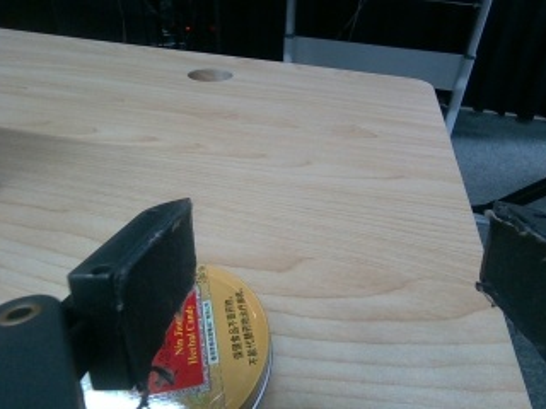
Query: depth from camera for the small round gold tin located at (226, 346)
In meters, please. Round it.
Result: 0.12 m
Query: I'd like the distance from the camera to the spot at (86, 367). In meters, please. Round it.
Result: 0.07 m
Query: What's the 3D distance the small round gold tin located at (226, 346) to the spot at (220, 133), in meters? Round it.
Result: 0.21 m
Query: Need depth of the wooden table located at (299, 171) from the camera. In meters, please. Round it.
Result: 0.26 m
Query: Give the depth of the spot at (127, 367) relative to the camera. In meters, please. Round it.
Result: 0.07 m
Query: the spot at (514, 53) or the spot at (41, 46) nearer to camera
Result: the spot at (41, 46)
